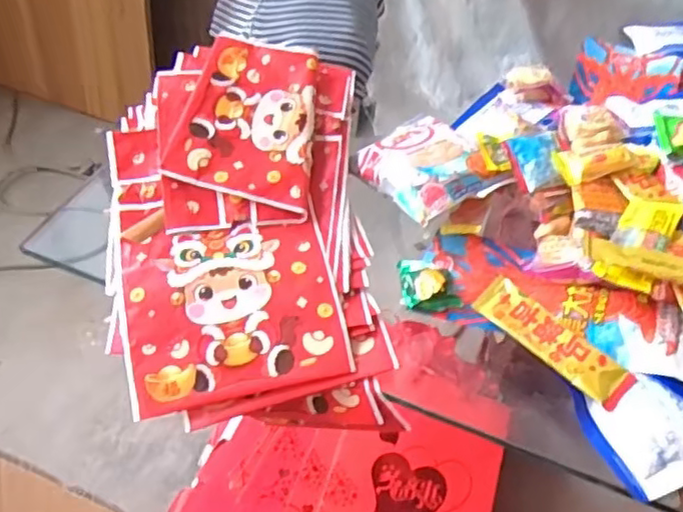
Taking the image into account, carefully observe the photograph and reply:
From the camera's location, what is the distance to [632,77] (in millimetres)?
633

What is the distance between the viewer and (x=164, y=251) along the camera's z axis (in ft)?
1.500

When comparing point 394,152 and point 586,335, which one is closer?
point 586,335

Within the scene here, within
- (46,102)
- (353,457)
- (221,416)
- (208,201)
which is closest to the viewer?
(221,416)

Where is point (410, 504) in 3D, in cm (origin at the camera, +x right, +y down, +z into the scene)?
(7.7, 28.0, 72.5)

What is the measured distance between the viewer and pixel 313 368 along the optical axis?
16.75 inches

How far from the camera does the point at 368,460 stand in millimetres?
745

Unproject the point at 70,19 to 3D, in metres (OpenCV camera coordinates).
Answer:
(-0.499, -0.436, 1.185)

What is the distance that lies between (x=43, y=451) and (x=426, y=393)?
1.649ft

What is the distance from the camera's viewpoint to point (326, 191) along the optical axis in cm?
50.2

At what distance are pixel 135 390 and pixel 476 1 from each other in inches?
32.38

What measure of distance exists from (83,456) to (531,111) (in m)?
0.705

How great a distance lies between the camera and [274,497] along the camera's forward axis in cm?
73.1

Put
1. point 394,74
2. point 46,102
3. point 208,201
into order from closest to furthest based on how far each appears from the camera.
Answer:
point 208,201, point 394,74, point 46,102

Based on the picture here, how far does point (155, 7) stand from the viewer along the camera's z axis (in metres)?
1.161

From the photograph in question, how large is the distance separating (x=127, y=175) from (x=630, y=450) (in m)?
0.393

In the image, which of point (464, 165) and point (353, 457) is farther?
point (353, 457)

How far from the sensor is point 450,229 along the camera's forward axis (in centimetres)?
51.2

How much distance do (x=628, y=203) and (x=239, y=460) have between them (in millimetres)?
535

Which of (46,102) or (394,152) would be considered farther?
(46,102)

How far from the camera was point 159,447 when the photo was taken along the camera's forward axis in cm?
89.4

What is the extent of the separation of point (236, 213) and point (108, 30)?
86.4cm

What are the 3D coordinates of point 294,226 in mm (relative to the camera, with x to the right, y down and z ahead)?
(-35, -22, 484)
